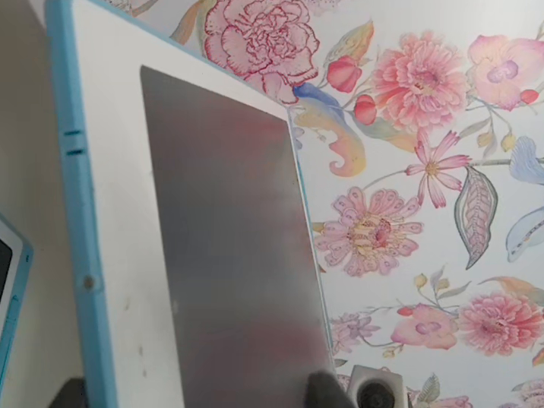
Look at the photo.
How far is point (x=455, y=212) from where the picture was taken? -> 72.0 centimeters.
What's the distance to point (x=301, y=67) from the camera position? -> 59.4 centimeters.
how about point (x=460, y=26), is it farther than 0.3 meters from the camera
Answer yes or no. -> Yes.
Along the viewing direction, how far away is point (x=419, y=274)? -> 78.9 centimeters.
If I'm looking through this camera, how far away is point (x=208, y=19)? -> 55.7 centimeters.
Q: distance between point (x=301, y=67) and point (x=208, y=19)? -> 12.1 centimeters.
